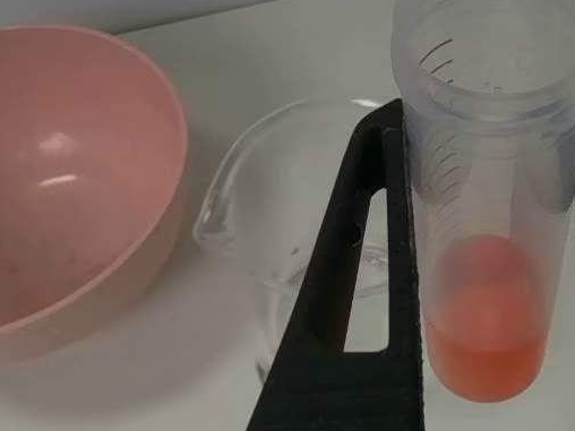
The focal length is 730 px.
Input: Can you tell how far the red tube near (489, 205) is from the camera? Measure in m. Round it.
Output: Estimated at 0.11 metres.
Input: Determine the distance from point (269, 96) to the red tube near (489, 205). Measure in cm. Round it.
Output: It's about 30 centimetres.
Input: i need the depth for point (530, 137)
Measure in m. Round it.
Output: Estimated at 0.10 metres.
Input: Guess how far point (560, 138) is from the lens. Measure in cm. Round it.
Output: Around 10 centimetres.
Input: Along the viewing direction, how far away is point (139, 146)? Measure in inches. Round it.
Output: 14 inches.
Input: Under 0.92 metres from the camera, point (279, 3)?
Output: Yes
